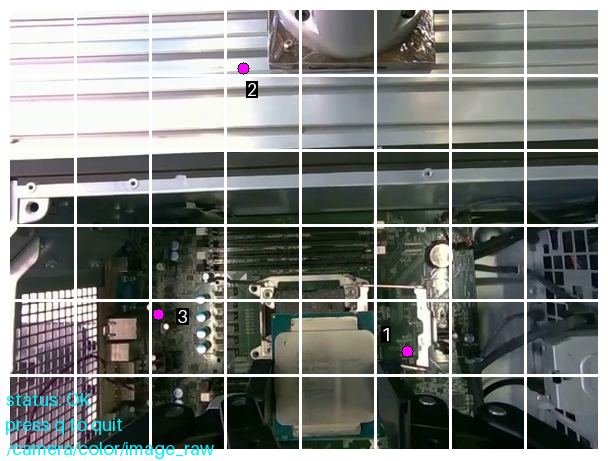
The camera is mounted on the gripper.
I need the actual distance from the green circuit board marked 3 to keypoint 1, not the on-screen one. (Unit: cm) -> 21.5
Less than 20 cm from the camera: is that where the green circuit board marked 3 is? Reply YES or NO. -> NO.
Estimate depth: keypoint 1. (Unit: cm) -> 30.8
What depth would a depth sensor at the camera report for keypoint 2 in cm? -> 35.3
